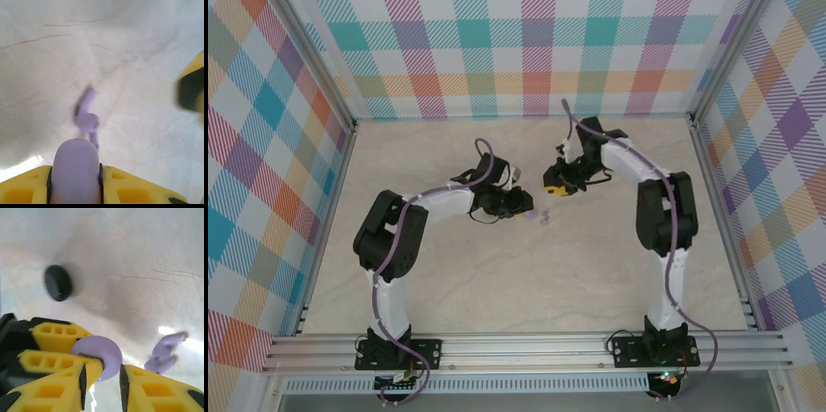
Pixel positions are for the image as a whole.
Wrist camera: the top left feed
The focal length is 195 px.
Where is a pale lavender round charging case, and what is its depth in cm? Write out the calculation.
Location: (76, 183)
Endpoints: (51, 180), (98, 180)
Size in the image = 98 − 51 = 47 px
Actual size ≈ 1.7 cm
Distance = focal length × actual size ÷ size in the image = 195 × 1.7 ÷ 47 = 7.1 cm
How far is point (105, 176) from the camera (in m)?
0.076
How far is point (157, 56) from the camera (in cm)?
21.3
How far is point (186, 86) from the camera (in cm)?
9.1
